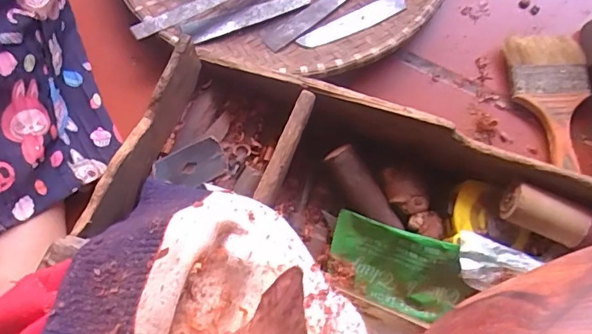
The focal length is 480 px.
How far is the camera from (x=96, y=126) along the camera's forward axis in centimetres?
40.0

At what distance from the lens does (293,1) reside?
46.0cm

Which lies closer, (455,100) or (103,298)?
(103,298)

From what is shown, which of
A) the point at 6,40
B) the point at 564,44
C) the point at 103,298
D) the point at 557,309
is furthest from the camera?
the point at 564,44

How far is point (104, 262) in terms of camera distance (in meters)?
0.25

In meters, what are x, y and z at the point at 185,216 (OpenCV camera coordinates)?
(-0.060, 0.026, 0.257)

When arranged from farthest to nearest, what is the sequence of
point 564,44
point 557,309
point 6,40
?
point 564,44
point 6,40
point 557,309

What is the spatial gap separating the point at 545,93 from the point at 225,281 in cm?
34.9

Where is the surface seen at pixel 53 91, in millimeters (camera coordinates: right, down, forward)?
(-196, -61, 371)

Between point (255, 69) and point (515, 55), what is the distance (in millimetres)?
249

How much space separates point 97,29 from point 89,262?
11.32 inches

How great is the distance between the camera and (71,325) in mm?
230

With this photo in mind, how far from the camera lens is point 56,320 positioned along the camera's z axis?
9.06 inches

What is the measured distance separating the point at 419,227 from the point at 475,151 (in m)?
0.07

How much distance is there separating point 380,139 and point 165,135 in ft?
0.54

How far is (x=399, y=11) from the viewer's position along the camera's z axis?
1.504ft

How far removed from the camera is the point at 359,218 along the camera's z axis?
0.36 m

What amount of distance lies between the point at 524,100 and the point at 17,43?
426 millimetres

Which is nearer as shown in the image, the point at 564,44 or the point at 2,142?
the point at 2,142

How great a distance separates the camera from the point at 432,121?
0.33 m

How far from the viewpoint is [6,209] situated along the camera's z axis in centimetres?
34.1

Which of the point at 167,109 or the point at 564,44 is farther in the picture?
the point at 564,44

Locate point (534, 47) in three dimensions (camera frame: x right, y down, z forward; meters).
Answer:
(0.217, -0.110, 0.443)
